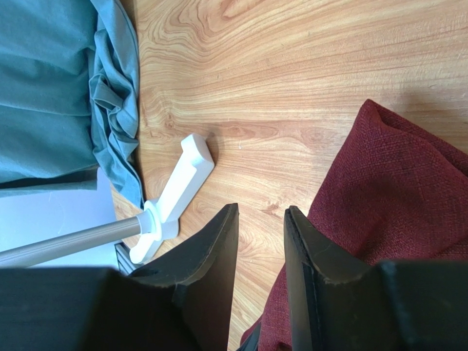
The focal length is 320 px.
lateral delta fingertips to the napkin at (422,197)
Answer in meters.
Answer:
right 0.061 m
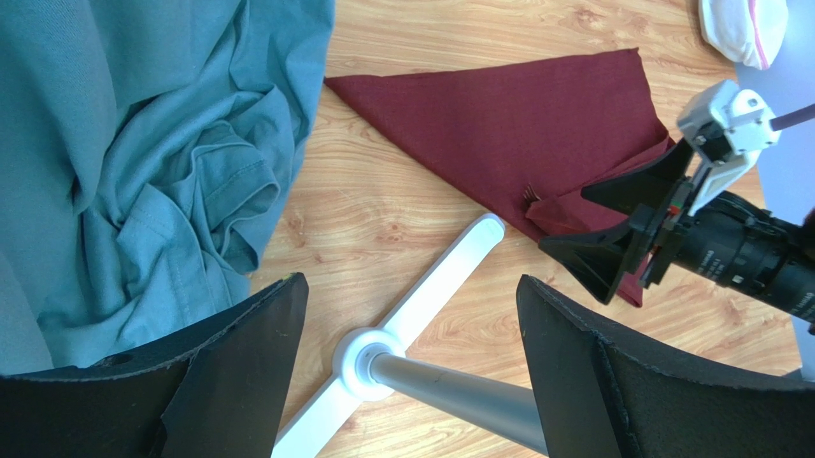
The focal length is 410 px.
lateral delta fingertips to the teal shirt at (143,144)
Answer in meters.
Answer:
left 0.188 m
